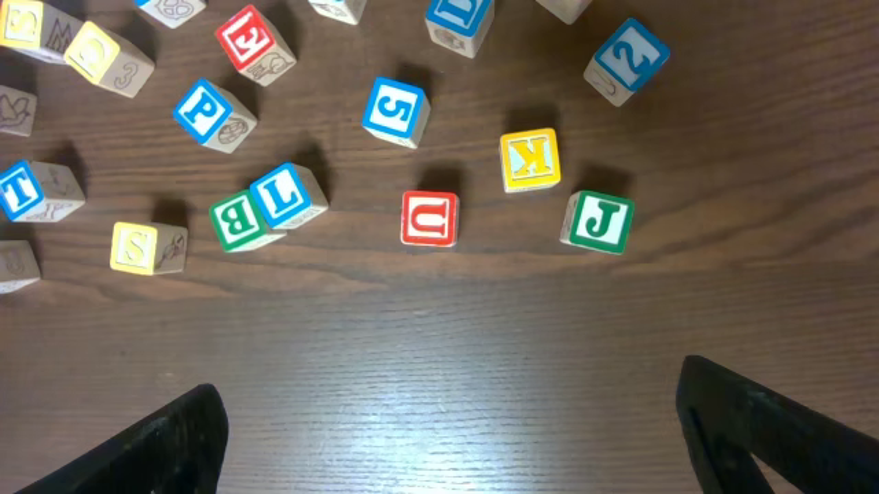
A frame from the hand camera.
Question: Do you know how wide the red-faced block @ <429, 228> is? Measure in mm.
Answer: 32mm.

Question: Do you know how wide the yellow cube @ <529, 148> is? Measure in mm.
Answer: 31mm.

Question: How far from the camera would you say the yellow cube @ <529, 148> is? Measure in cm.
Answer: 24.4cm.

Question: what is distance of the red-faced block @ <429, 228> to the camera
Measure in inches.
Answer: 9.9in.

